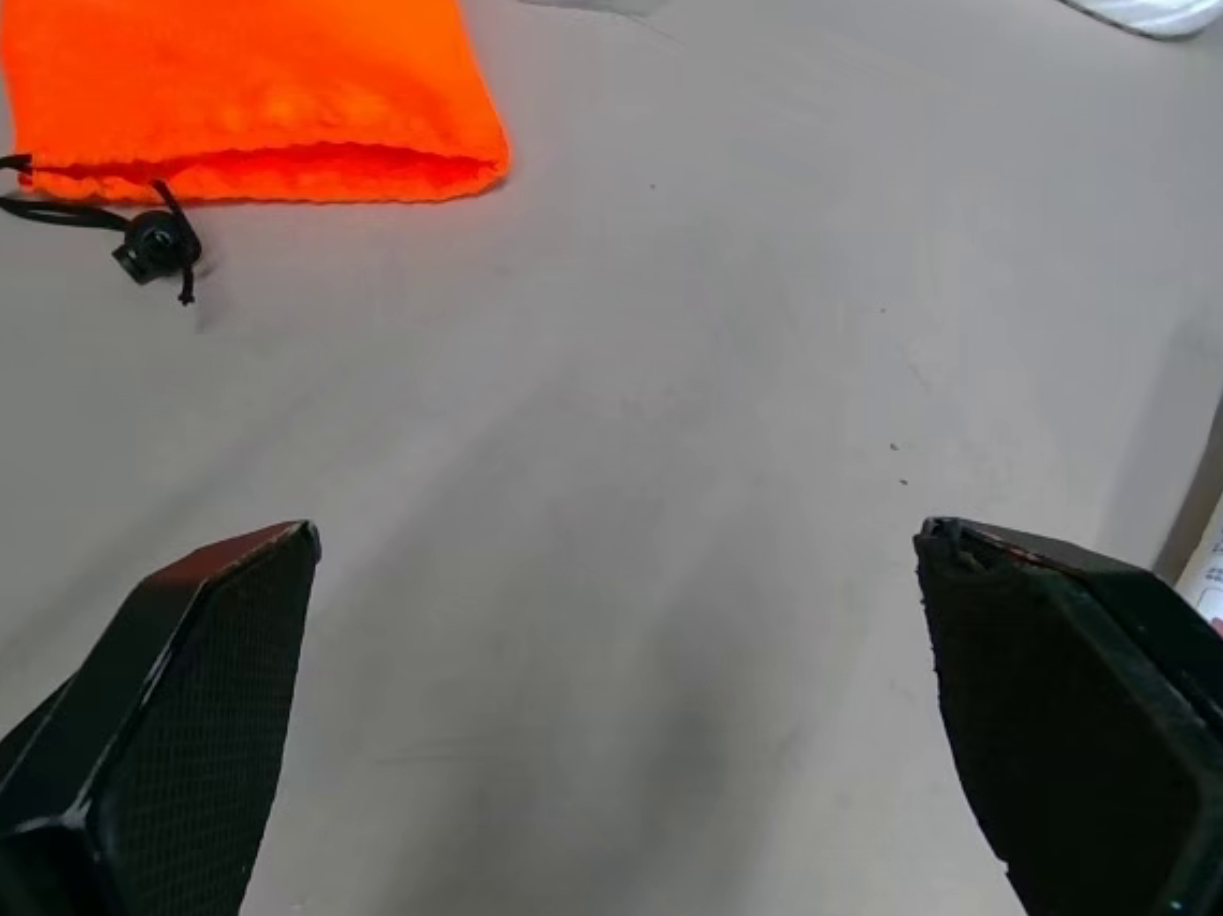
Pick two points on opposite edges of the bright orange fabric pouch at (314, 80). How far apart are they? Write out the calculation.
Actual span ~ 14.0 cm
Edge pixels: (7, 80), (481, 80)
Span in pixels = 481 - 7 = 474 px
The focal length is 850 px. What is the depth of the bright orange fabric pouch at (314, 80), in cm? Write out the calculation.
Distance from the camera = focal length * actual span / span in pixels = 850 * 14.0 / 474 = 25.1 cm
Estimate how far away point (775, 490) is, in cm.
22.0
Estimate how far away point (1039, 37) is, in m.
0.394
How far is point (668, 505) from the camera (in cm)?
21.2
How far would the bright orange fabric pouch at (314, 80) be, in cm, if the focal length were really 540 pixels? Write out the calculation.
Distance from the camera = focal length * actual span / span in pixels = 540 * 14.0 / 474 = 15.9 cm
